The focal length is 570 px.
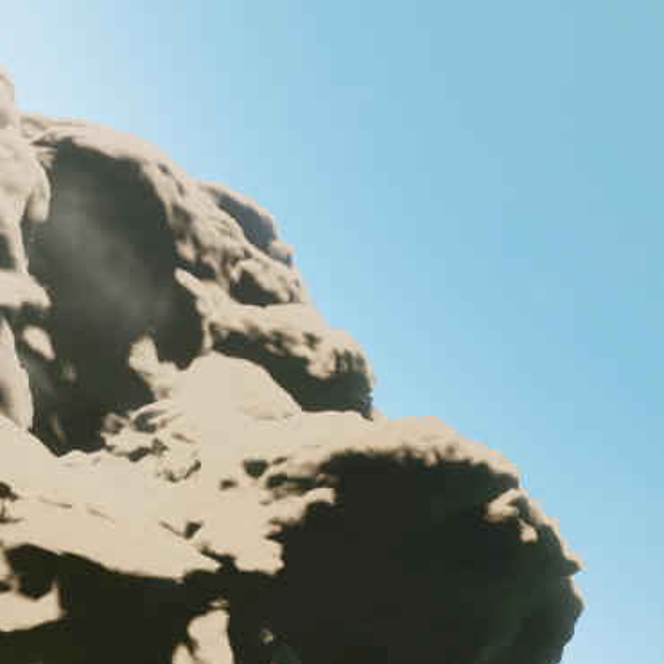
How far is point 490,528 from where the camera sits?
41.1 meters

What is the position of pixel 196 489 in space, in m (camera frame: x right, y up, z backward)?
(-10.40, -12.11, -43.76)

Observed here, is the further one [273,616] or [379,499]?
[379,499]

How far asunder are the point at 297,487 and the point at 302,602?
781 cm

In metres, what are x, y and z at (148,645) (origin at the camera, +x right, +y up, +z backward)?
(-10.18, -17.37, -31.35)

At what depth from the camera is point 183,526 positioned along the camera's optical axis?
39.7 metres

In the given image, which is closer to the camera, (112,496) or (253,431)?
(112,496)

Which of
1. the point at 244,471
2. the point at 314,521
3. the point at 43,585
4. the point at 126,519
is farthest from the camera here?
the point at 244,471

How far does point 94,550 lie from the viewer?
30.7 meters

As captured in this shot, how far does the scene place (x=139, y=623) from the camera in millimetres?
31964

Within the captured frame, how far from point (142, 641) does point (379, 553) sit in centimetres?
1725

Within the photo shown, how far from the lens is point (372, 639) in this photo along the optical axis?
43.6m

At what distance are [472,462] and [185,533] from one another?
21.5 meters

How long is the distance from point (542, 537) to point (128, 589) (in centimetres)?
3175

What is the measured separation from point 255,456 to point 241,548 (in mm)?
9757

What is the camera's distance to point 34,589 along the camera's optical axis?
30.0 metres

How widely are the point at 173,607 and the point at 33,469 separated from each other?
1471 cm

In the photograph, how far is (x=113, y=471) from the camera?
185ft

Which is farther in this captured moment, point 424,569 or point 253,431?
point 253,431

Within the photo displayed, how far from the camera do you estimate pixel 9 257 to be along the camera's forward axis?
7455 cm

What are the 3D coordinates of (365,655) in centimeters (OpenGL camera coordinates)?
(244, -2387, -4168)

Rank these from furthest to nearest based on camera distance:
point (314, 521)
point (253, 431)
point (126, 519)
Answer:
point (253, 431), point (314, 521), point (126, 519)

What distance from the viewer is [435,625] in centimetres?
4206
